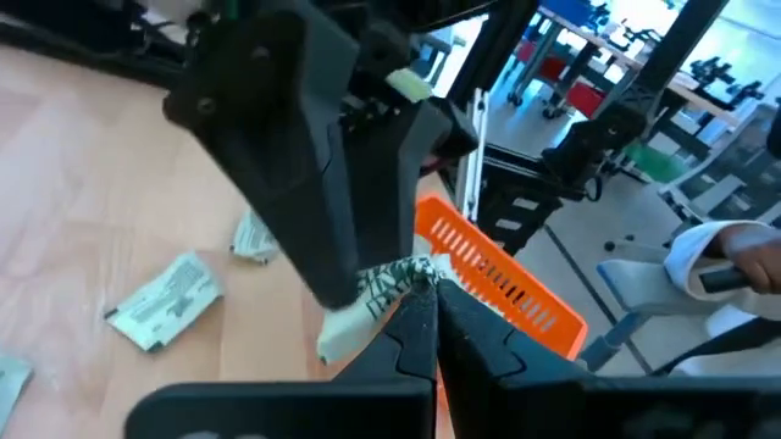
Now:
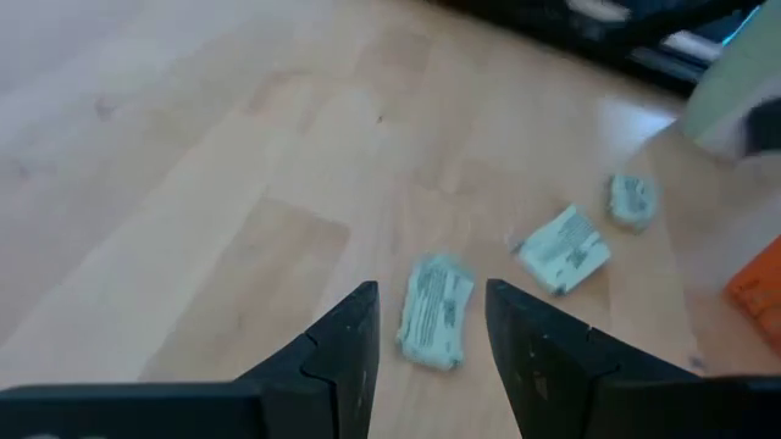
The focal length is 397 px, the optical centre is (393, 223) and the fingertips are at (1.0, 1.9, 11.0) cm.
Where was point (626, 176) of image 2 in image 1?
[252, 213]
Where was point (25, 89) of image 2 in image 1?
out of view
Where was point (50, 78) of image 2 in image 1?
out of view
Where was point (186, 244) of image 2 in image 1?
out of view
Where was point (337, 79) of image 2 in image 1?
out of view
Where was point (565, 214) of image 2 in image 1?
[175, 264]
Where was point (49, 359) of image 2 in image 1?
out of view
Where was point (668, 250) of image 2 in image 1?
[292, 272]
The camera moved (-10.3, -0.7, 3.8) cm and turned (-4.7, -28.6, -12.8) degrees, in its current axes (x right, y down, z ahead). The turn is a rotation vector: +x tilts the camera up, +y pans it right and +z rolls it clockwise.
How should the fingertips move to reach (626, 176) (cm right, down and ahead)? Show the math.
In image 1: (252, 213)
Lens distortion: small
Without the rotation = (252, 213) rotated by (4.7, 28.6, 12.8) degrees = (464, 173)
Shift in x = 464 - 626 = -162 px
Pixels from centre = 464 - 393 = 71 px
Depth = (focal length · move right - pixels from centre · move ahead) / shift = (397 · (-10.3) - 71 · 3.8) / (-162) = (-4089.1 - 269.8) / (-162) = -4358.9 / (-162) = 26.9 cm
Right of the camera ≈ 16.0 cm
Down from the camera ≈ -3.3 cm
From the fingertips = (right, down, depth) - fingertips = (16.0, -3.3, 26.9) - (1.0, 1.9, 11.0) = (15.0, -5.2, 15.9) cm
Is that point where the fingertips would close? no
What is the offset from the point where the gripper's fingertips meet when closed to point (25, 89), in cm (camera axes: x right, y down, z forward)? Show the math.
In image 1: out of view, so can't triangulate
Depth by eye ≈ 20.6 cm
Right of the camera ≈ -19.4 cm
Down from the camera ≈ -7.1 cm
From the fingertips = (right, down, depth) - fingertips = (-19.4, -7.1, 20.6) - (1.0, 1.9, 11.0) = (-20.4, -9.0, 9.6) cm
Is that point where the fingertips would close? no
